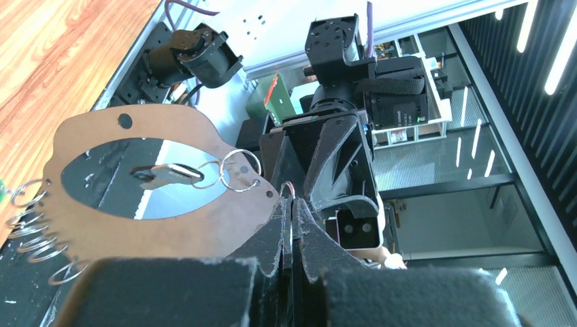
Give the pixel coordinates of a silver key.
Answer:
(166, 174)

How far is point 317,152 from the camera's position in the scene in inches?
7.50

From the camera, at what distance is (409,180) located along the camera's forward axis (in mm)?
4412

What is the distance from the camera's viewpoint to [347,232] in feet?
0.97

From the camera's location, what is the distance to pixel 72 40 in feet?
1.23

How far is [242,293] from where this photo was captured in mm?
32

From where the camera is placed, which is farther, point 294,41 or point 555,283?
point 555,283

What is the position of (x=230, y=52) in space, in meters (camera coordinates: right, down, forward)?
(-0.098, -0.176, 0.453)

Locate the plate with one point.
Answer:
(156, 217)

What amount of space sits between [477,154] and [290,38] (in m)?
4.31

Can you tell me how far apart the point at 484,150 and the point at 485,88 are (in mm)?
906

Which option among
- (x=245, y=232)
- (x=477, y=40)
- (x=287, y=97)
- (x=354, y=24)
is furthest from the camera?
(x=477, y=40)

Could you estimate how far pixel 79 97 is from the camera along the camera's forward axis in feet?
1.22

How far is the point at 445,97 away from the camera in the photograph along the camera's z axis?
449.3 cm

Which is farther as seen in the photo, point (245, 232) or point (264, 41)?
point (264, 41)

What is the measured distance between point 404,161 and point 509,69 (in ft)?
5.89

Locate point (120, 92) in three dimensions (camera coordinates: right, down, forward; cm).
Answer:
(-25.2, -10.6, 42.3)

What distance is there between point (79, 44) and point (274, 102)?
638 millimetres

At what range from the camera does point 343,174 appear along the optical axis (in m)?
0.22
